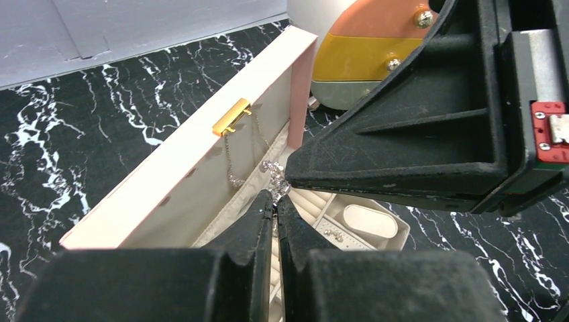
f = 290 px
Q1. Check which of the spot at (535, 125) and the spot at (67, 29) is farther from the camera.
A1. The spot at (67, 29).

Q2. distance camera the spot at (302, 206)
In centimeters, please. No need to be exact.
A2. Around 36 cm.

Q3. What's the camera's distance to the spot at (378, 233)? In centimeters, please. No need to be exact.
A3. Around 35 cm.

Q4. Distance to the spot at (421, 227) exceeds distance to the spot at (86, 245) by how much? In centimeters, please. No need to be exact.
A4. Around 32 cm.

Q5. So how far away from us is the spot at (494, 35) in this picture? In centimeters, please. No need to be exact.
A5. Around 11 cm.

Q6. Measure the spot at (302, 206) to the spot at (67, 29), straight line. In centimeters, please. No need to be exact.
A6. Around 43 cm.

